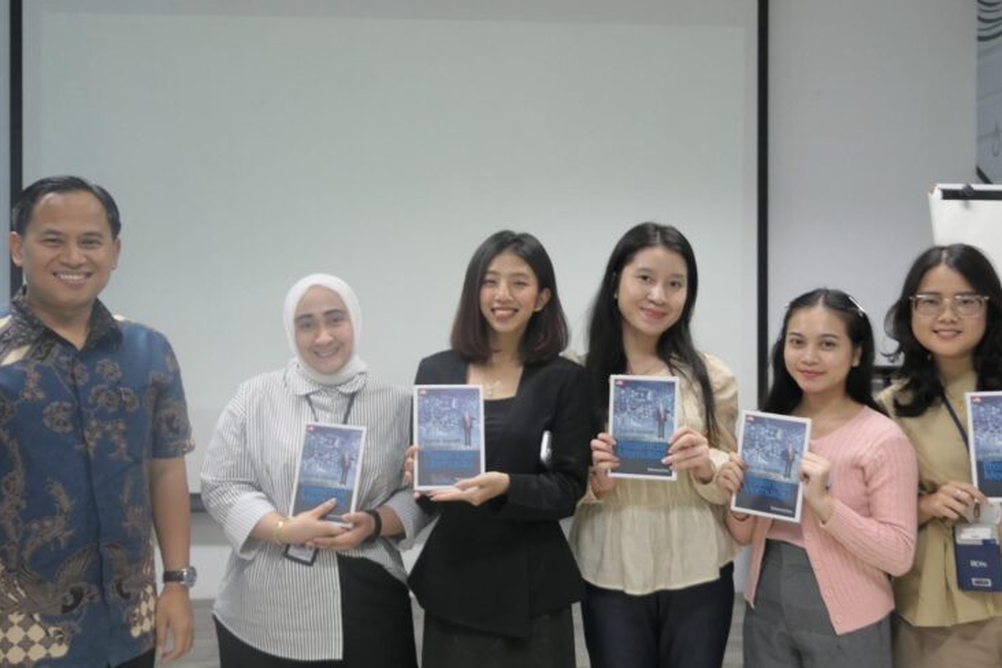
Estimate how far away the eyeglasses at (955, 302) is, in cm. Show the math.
Opposite edges: (912, 304), (987, 306)
Actual size ≈ 15.3 cm
Size in pixels = √((987 - 912)² + (306 - 304)²) = 75 px
Focal length ≈ 930 px
Depth = focal length · actual size / size in pixels = 930 · 15.3 / 75 = 189.7 cm
